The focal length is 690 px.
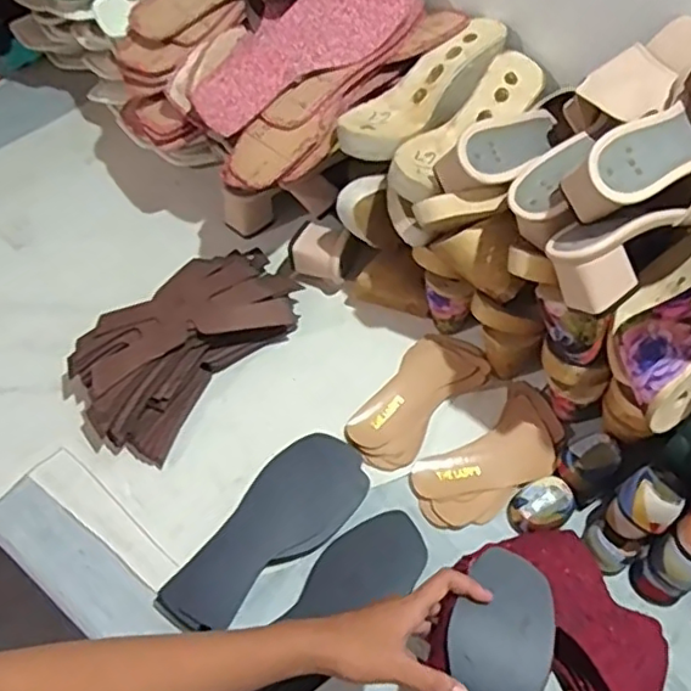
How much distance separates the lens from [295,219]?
0.891 metres

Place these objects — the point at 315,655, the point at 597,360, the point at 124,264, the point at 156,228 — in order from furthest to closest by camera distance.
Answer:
the point at 156,228, the point at 124,264, the point at 597,360, the point at 315,655

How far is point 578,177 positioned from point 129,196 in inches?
24.15

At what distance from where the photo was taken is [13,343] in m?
0.795

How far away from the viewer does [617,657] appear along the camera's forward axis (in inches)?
22.05

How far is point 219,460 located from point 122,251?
27.2 cm

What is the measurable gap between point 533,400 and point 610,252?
264 millimetres

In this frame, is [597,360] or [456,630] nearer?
[456,630]

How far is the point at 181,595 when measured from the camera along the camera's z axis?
631 millimetres

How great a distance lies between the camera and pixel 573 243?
54.0 cm

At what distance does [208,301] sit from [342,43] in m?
0.305

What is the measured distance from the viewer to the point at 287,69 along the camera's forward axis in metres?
0.742

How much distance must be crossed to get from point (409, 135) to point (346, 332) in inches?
9.14

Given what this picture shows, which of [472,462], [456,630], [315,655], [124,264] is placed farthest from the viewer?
[124,264]

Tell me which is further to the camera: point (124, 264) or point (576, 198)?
point (124, 264)

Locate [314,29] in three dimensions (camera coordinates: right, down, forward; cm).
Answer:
(-3.0, -33.0, 73.9)

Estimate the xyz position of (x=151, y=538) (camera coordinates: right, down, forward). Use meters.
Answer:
(-0.181, 0.182, 0.668)

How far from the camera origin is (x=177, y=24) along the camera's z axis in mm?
777

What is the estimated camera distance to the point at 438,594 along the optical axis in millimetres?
538

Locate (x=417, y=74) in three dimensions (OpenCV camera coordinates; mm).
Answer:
(79, -291, 748)

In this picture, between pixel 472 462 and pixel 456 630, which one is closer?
pixel 456 630

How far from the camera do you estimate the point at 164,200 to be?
94.9cm

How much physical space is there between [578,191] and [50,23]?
2.506 feet
